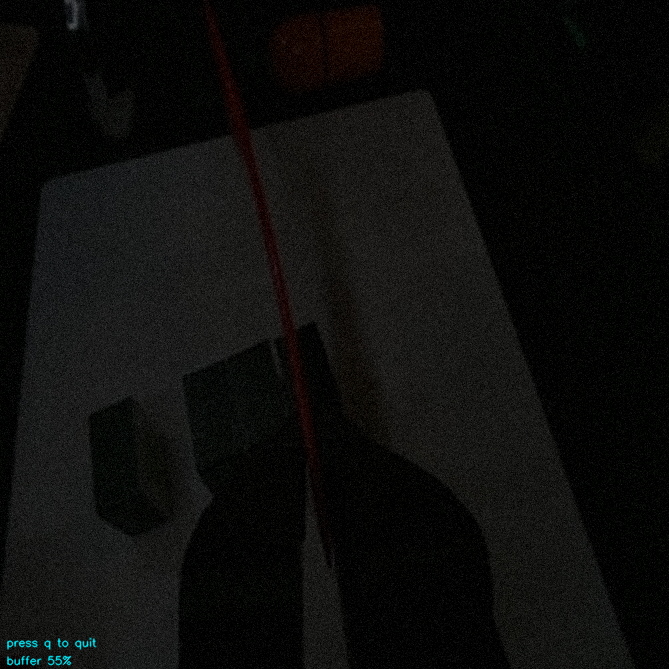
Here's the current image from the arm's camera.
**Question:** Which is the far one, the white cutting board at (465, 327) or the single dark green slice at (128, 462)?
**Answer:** white cutting board

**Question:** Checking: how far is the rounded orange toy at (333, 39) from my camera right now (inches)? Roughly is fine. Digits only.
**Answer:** 10

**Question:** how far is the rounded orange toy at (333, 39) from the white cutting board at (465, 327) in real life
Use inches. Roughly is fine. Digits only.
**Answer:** 5

